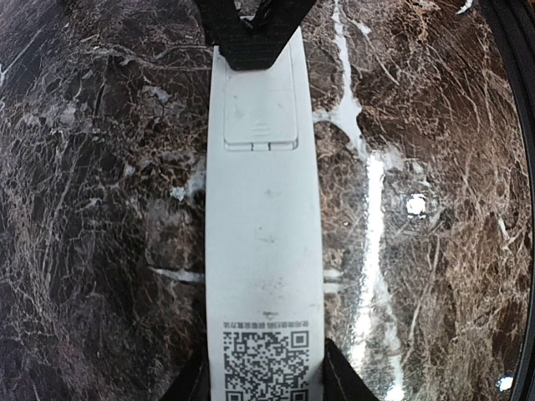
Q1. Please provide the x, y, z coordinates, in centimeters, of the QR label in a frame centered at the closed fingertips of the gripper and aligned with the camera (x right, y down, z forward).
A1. (-0.1, -0.7, -1.7)

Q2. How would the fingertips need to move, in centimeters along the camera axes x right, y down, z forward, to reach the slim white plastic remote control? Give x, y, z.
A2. (-0.1, -3.4, -1.1)

